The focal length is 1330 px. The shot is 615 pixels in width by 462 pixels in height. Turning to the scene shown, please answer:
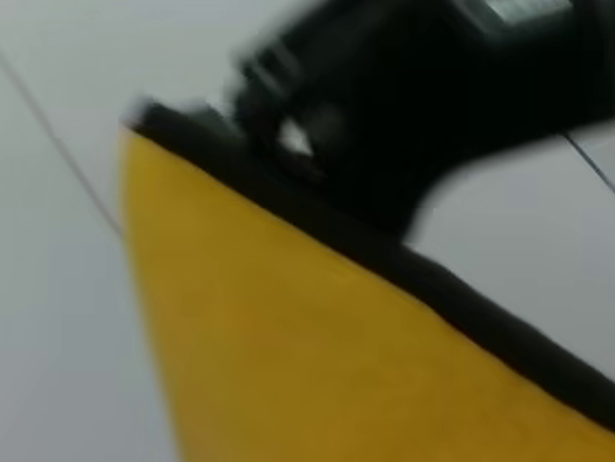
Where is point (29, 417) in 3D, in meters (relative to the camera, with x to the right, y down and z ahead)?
(-0.129, 0.087, 0.617)

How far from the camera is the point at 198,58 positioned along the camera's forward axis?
827 millimetres

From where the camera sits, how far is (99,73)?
0.776 meters

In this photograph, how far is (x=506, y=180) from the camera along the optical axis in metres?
0.889

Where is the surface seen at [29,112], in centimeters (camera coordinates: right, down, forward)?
(-15.5, -6.6, 73.2)

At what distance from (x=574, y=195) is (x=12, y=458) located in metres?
0.456

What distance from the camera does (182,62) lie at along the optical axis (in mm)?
817

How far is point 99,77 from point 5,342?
0.201m

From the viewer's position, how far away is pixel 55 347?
0.649 metres

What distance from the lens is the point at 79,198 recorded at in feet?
2.339

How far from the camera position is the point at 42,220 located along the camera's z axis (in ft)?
2.269

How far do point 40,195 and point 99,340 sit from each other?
0.092 metres

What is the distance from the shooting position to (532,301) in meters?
0.825

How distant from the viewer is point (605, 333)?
83.4cm

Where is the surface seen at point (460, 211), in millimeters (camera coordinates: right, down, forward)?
(95, -13, 850)
